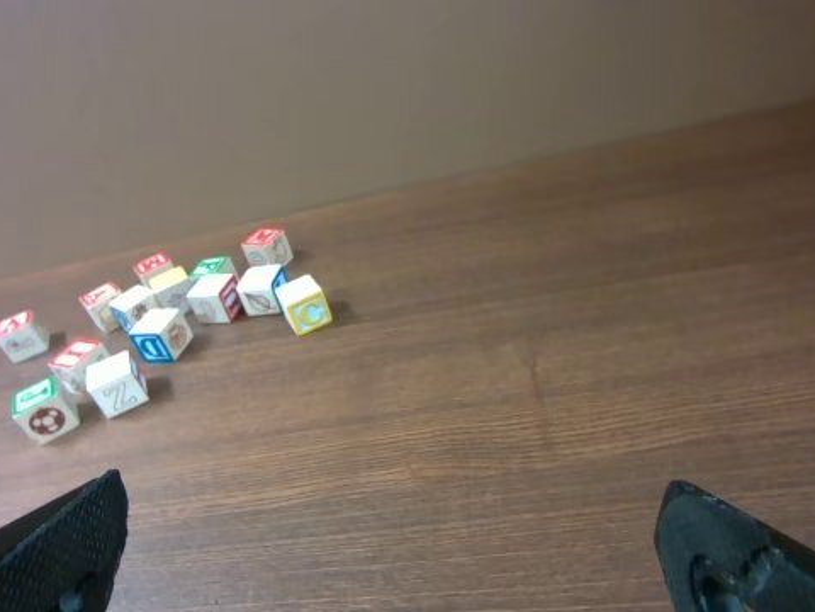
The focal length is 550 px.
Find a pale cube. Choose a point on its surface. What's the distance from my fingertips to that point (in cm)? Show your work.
Where the fingertips would meet: pixel (390, 507), depth ≈ 9.5 cm
Pale cube: pixel (21, 337), depth ≈ 47.2 cm
Forward = object depth - fingertip depth = 47.2 - 9.5 = 37.7 cm
Right of the fingertips ≈ -32.0 cm
Down from the fingertips ≈ -0.6 cm
Distance = √(forward² + right² + down²) = √(37.7² + (-32.0)² + (-0.6)²) = 49.5 cm
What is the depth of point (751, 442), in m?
0.261
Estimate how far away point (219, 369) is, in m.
0.403
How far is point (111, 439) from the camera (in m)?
0.368
